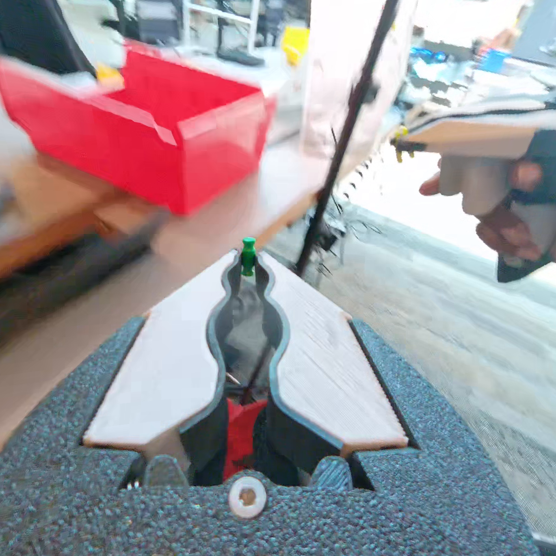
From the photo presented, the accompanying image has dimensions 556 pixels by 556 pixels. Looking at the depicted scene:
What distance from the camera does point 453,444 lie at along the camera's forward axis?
0.216 ft

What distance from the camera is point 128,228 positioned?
13.92 inches

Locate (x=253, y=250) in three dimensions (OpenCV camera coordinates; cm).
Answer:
(-1.2, -1.1, 13.7)

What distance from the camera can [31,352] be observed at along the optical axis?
22.9cm

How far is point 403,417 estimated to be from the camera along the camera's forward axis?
70 mm

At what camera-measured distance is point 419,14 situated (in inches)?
127.89

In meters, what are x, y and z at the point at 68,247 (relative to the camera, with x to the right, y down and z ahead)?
(-0.236, -0.033, 0.347)

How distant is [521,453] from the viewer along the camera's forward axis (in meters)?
1.078

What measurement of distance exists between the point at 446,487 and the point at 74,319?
284 millimetres

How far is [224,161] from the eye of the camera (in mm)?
405

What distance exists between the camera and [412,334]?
53.94 inches

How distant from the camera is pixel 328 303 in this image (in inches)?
4.12

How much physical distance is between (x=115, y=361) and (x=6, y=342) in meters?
0.230

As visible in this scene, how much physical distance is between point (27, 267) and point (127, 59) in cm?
40.1

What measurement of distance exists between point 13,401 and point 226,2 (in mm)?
4984

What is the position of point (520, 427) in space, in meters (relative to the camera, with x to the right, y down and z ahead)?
(0.797, 0.504, 1.147)
